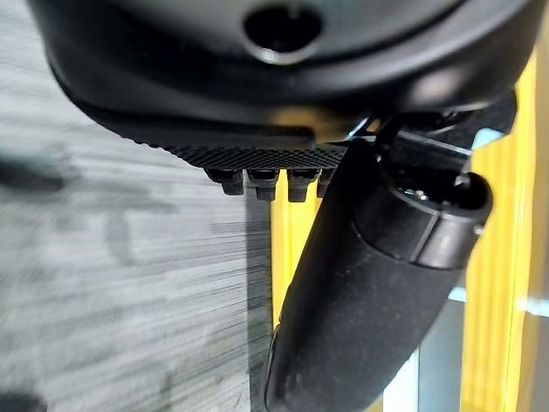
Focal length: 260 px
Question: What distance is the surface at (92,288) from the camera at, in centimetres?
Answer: approximately 53.8 centimetres

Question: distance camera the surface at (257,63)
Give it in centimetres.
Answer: approximately 4.9 centimetres

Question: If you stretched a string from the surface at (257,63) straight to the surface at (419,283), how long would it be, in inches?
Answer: approximately 2.4 inches

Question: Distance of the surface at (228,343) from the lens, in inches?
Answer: approximately 28.9 inches

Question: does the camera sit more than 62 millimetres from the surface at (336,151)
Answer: yes

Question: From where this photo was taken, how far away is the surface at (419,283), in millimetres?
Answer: approximately 63 millimetres

